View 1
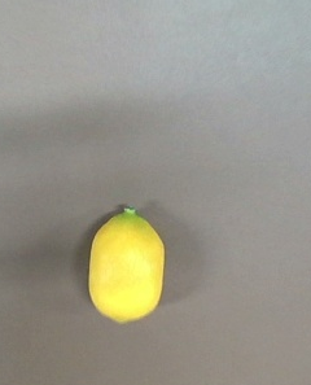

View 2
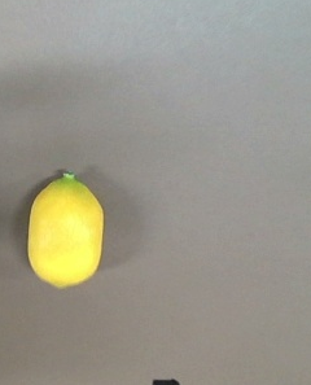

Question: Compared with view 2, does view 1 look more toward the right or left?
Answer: Left.

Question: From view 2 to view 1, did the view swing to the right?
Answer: No.

